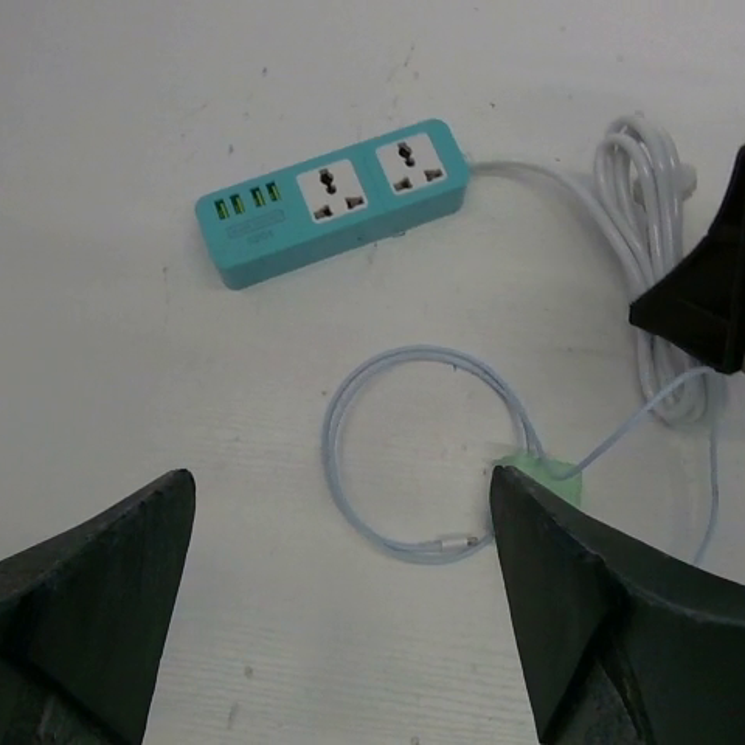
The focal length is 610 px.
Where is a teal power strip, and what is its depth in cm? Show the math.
Location: (291, 218)
Opposite edges: (206, 247), (463, 158)
Size in pixels = √((463 - 206)² + (247 - 158)²) = 272 px
Actual size ≈ 15.9 cm
Distance from the camera = focal length · actual size / size in pixels = 610 · 15.9 / 272 = 35.7 cm
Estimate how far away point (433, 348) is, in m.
0.36
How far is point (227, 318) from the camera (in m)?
0.36
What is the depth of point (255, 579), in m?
0.33
